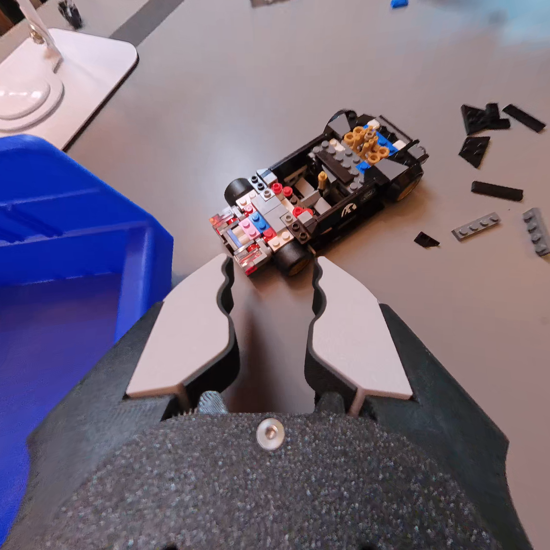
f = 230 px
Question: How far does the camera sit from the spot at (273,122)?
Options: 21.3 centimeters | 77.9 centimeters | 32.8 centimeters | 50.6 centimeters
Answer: 21.3 centimeters

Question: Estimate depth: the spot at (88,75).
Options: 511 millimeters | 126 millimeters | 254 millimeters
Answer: 254 millimeters

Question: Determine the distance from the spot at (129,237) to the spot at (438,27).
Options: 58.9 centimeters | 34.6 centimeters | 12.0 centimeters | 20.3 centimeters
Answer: 34.6 centimeters

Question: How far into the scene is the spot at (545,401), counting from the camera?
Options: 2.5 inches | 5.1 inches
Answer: 5.1 inches

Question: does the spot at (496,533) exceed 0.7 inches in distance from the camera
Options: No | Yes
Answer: Yes

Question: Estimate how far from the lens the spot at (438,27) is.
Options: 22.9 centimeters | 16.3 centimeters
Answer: 22.9 centimeters

